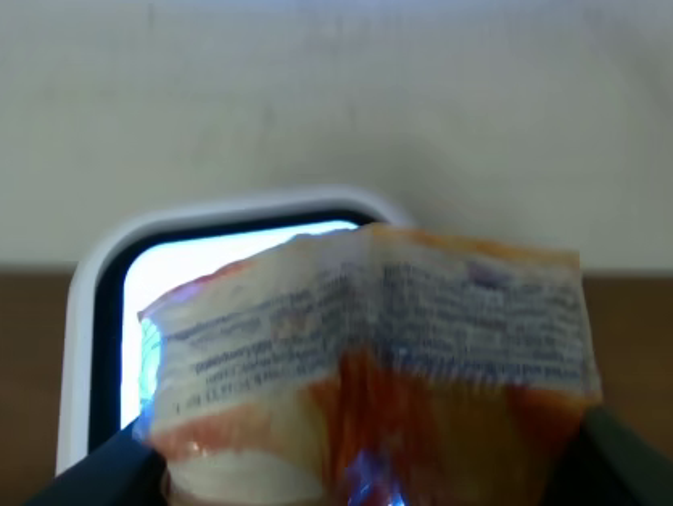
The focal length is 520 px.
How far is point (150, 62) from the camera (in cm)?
16.0
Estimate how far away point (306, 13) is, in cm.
15.0
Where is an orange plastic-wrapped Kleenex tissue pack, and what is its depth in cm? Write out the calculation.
Pixel: (379, 376)
Endpoints: (160, 363), (595, 367)
Size in the image = sqrt((595 - 160)^2 + (367 - 363)^2) = 435 px
Physical size ≈ 5.6 cm
Depth = focal length * physical size / size in the image = 520 * 5.6 / 435 = 6.7 cm
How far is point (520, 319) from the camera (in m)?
0.069
